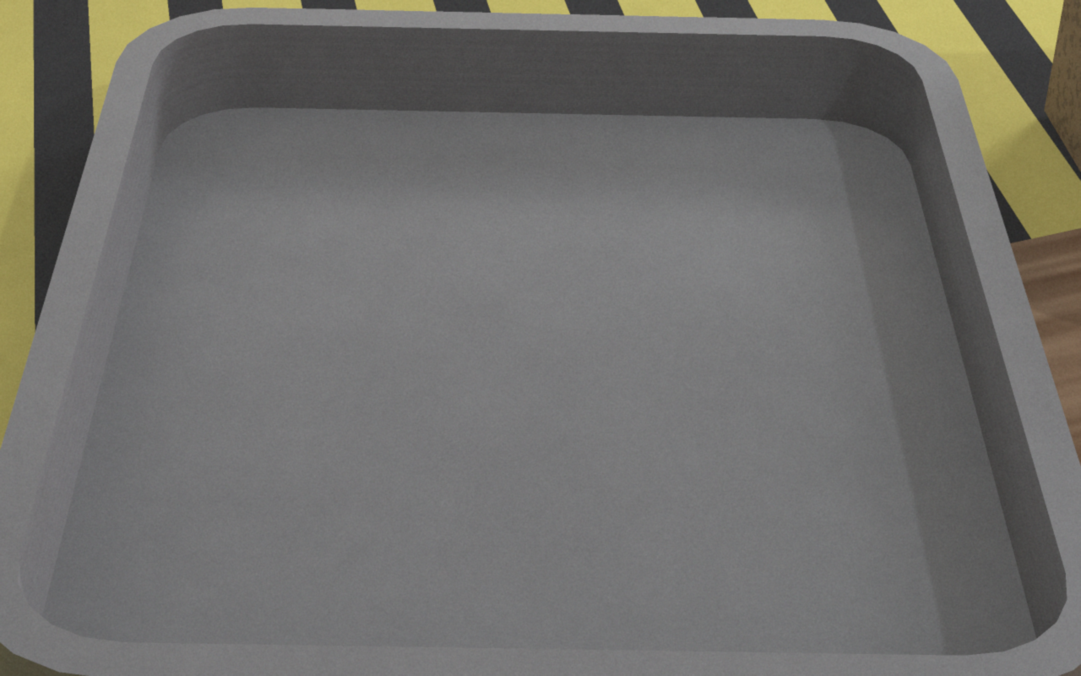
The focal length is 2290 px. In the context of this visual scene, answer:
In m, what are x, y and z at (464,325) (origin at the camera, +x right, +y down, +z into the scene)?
(-0.014, -0.002, 0.428)

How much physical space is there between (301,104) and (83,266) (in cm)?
9.9

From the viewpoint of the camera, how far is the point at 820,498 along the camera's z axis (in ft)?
1.276

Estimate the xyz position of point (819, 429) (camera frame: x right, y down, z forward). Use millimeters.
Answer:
(49, 16, 405)

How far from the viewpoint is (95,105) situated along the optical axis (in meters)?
0.497

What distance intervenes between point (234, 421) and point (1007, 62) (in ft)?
0.710

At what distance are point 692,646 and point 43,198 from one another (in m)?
0.182

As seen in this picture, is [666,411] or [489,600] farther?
[666,411]

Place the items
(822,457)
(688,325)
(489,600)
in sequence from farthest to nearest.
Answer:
(688,325), (822,457), (489,600)

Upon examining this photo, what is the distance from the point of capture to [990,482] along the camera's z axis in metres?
0.394

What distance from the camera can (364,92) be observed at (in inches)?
19.28

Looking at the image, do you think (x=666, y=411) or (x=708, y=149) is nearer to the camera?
(x=666, y=411)

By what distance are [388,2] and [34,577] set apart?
22.4 cm

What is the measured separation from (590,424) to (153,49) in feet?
0.436

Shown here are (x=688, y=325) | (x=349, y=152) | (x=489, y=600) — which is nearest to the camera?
(x=489, y=600)

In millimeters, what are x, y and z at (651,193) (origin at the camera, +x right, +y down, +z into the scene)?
(23, -30, 468)

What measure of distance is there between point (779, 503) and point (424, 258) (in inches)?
3.78

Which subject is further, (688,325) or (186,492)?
(688,325)

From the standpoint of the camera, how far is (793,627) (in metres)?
0.363

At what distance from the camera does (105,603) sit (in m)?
0.363

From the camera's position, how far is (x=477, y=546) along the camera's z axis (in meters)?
0.377

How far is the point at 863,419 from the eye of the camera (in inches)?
16.04

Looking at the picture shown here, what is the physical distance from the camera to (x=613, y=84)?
1.604 feet
